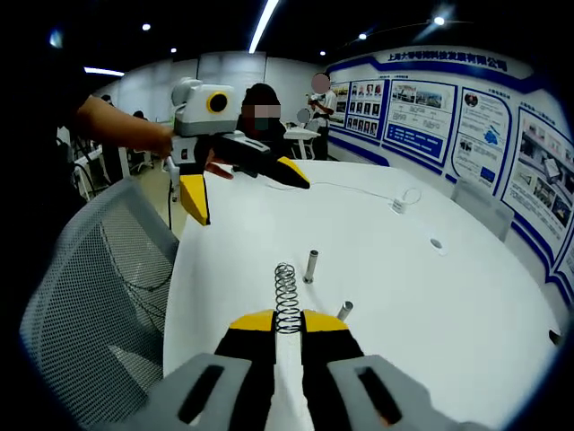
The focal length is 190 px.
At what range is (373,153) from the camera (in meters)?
2.837

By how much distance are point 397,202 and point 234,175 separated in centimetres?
55.8

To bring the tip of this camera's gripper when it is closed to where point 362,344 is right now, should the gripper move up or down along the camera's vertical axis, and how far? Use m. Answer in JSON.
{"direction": "down", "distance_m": 0.095}

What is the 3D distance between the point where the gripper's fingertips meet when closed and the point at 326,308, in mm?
139

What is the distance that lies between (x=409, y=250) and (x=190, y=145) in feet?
1.485

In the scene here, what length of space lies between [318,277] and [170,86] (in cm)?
517.3

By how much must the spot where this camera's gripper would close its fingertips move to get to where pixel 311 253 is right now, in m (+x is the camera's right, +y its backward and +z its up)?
(0.025, -0.128, 0.019)

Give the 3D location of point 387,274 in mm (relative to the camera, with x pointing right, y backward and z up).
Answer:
(176, -303, -95)

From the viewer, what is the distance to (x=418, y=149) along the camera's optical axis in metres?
1.938

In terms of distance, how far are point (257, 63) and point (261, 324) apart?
5.168 metres

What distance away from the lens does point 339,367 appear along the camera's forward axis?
0.049 m

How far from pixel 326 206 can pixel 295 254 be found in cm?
21.8

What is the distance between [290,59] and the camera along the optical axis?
347.4cm

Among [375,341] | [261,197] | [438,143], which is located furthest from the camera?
[438,143]

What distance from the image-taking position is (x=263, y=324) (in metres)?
0.084

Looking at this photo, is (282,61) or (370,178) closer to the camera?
(370,178)

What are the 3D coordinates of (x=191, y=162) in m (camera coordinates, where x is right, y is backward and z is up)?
(-0.095, -0.158, 0.057)

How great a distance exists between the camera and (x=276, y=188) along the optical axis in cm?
57.3

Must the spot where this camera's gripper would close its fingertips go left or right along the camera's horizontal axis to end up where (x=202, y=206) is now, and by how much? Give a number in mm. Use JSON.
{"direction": "left", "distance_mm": 72}

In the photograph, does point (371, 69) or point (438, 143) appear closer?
point (438, 143)

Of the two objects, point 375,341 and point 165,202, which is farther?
point 165,202

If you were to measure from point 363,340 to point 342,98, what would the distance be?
436.6 centimetres

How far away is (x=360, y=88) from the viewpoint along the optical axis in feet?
8.926

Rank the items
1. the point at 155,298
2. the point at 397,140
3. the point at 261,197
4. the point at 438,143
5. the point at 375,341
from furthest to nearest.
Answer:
the point at 397,140
the point at 438,143
the point at 261,197
the point at 155,298
the point at 375,341

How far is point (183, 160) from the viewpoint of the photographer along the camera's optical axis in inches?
6.13

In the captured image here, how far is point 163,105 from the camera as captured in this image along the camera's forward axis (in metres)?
3.127

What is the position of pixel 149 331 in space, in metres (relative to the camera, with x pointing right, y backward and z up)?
(-0.229, -0.203, -0.178)
